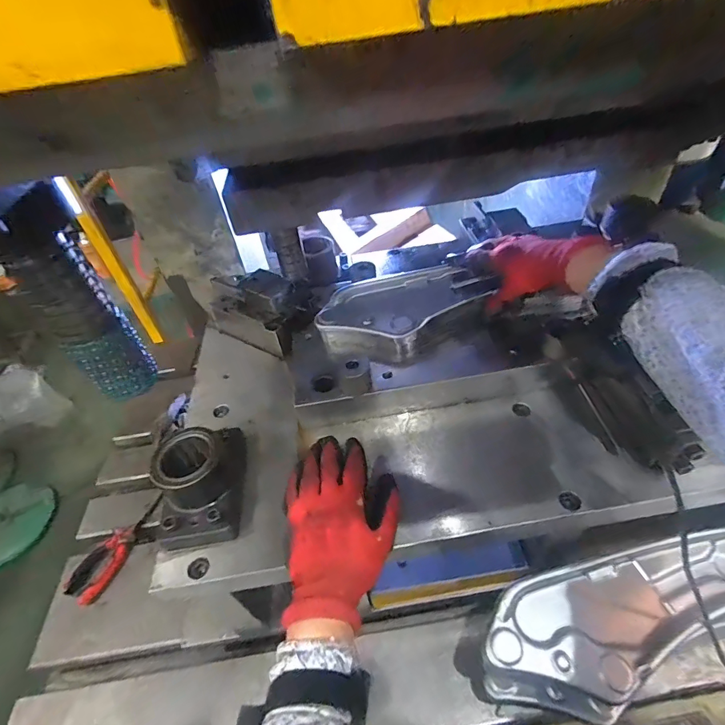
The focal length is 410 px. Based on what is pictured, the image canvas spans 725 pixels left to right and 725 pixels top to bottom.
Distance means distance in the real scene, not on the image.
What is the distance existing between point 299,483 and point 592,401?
0.37 m

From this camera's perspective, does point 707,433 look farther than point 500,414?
No

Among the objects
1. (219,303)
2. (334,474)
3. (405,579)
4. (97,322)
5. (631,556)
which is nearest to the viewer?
(97,322)

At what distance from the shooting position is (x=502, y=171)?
13.14 inches

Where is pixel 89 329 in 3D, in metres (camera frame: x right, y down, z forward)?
(-0.190, -0.023, 0.286)

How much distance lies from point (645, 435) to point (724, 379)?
217mm

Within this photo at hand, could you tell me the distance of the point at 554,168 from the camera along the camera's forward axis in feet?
1.06

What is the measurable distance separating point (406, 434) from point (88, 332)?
355 millimetres

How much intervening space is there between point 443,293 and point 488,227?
216 millimetres

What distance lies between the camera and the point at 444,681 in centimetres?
51.5

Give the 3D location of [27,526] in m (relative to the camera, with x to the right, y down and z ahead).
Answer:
(-1.570, 0.768, 1.920)

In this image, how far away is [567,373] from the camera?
1.771 ft

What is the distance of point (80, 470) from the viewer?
204.1 cm

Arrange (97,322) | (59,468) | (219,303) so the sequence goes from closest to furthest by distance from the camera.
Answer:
(97,322) < (219,303) < (59,468)

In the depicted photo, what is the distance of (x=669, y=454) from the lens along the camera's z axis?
1.446ft

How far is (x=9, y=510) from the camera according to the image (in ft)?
6.65

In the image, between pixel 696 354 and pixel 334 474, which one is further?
pixel 334 474

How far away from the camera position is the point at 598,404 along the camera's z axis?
1.648 ft

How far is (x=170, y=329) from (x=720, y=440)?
128.7 centimetres

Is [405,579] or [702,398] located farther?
[405,579]

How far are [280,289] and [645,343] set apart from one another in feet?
1.48

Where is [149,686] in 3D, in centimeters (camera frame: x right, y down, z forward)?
(-28.0, 42.5, 53.8)

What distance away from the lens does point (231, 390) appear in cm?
58.3
